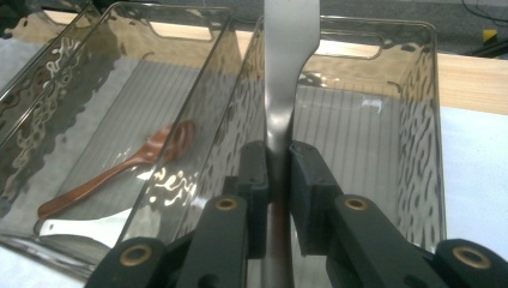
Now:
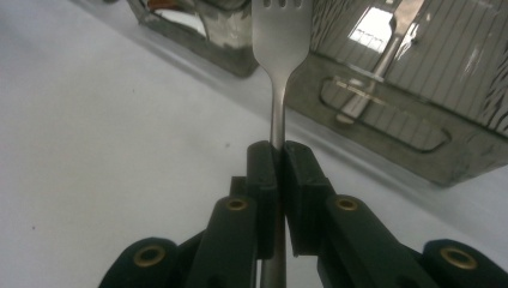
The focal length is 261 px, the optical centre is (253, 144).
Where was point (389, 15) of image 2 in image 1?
hidden
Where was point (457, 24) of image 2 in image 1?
[350, 138]
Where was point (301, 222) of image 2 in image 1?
on the gripper
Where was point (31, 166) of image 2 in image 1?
out of view
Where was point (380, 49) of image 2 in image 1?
hidden
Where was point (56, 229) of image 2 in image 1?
out of view
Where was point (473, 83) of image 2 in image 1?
[382, 207]
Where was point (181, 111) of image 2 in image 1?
out of view
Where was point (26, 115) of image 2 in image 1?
out of view
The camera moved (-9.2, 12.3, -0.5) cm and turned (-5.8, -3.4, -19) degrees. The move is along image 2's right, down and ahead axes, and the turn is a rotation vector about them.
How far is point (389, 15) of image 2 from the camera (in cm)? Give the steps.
Match in image 1: hidden, so can't triangulate
Depth by eye ≈ 27.0 cm
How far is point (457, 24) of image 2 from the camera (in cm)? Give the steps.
Match in image 1: (350, 138)
Lens distortion: small
Without the rotation = (350, 138) rotated by (5.8, 3.4, 19) degrees = (369, 147)
Parallax in y = 147 − 24 = 123 px
Pixels from centre = 147 − 144 = 3 px
Depth = (focal length × move down − pixels from centre × move ahead) / parallax = (261 × 12.3 − 3 × (-0.5)) / 123 = (3210.3 − (-1.5)) / 123 = 3211.8 / 123 = 26.1 cm
